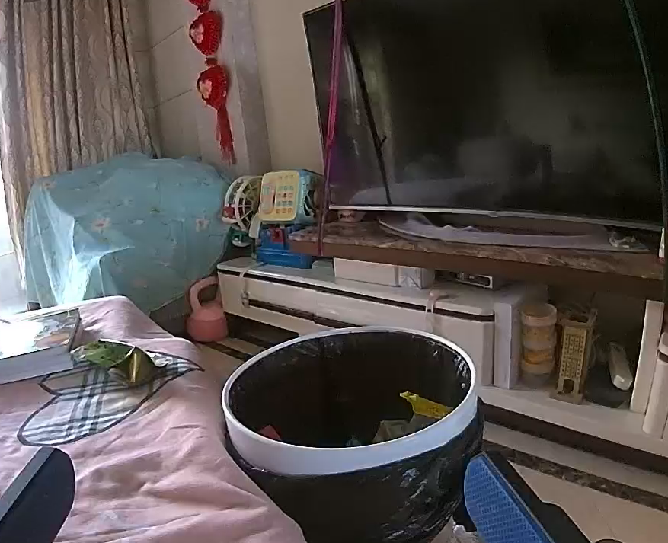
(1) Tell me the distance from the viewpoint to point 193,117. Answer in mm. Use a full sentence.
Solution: Seen from the camera, point 193,117 lies at a depth of 2338 millimetres.
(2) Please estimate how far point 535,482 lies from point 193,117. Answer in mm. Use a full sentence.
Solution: The 3D distance between point 535,482 and point 193,117 comes to 2267 millimetres.
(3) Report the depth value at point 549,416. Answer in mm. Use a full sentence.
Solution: The distance between the lens and point 549,416 is 991 millimetres.
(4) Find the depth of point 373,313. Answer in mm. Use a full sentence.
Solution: Measured from the camera, point 373,313 is 1315 millimetres away.
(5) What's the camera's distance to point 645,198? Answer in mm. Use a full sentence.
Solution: Seen from the camera, point 645,198 lies at a depth of 930 millimetres.
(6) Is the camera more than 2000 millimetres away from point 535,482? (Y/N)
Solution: N
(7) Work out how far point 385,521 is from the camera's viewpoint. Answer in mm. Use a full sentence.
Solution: The distance between the lens and point 385,521 is 262 millimetres.
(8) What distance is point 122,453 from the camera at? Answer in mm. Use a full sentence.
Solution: The depth at point 122,453 is 312 millimetres.
